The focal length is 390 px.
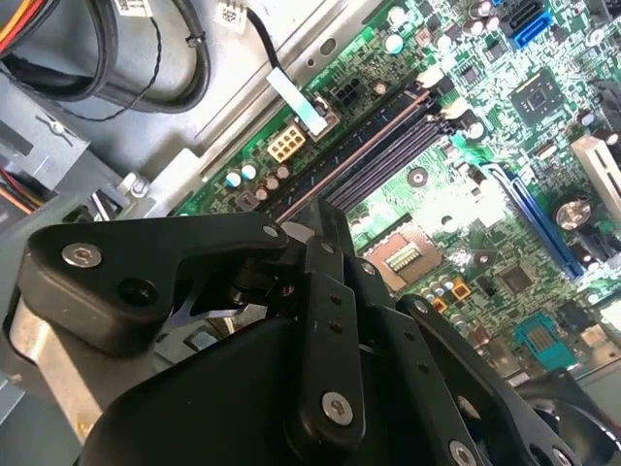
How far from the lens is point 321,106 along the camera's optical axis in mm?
189

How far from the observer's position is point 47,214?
16.4 cm

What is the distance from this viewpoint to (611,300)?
0.858ft

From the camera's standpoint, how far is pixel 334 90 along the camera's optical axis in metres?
0.194

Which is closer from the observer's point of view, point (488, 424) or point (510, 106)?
point (488, 424)

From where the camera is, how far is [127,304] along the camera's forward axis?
66 mm

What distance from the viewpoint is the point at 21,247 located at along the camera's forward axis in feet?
0.479

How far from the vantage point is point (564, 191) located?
0.225m

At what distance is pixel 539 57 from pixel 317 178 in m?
0.126

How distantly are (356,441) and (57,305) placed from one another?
0.177 ft

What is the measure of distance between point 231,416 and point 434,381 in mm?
42

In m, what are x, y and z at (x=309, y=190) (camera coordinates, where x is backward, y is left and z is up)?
(-0.192, 0.000, 0.021)

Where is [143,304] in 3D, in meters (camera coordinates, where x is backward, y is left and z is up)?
(-0.069, 0.030, -0.013)

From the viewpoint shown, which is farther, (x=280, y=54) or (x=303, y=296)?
(x=280, y=54)

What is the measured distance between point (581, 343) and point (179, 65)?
11.84 inches

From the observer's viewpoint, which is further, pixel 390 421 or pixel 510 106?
pixel 510 106

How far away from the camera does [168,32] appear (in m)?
0.193

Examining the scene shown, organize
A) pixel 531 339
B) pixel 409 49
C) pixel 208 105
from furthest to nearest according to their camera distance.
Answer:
pixel 531 339 → pixel 208 105 → pixel 409 49

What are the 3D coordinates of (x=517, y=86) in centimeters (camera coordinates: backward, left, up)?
(-19.6, -10.7, 7.5)

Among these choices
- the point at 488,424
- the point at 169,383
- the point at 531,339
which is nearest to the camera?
the point at 169,383

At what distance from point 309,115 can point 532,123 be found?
0.122 meters

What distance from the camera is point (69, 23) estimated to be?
18.8 centimetres

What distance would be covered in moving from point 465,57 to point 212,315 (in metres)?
0.174
